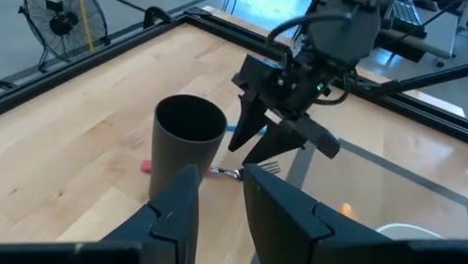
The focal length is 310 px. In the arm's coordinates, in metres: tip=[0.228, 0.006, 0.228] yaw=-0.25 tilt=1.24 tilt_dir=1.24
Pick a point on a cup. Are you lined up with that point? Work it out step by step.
Cup: at (190, 122)
Where the gripper would land if lowered vertically: below the image
Gap right in the image ≈ 0.023 m
Gap up in the image ≈ 0.196 m
Image right, in the arm's axes = (cos(yaw), sin(yaw)) = (cos(-0.25), sin(-0.25)) = (0.969, -0.247)
Image up, in the arm's axes = (-sin(yaw), cos(yaw)) = (0.247, 0.969)
Move = gap right × image right + gap up × image up = 0.023 × (0.969, -0.247) + 0.196 × (0.247, 0.969) = (0.071, 0.184) m
New position = tip + move = (0.228, 0.006) + (0.071, 0.184) = (0.299, 0.190) m
Distance to move = √(0.071² + 0.184²) = 0.197 m
Lined up (within 0.02 m)? 0.197 ≥ 0.02, so no
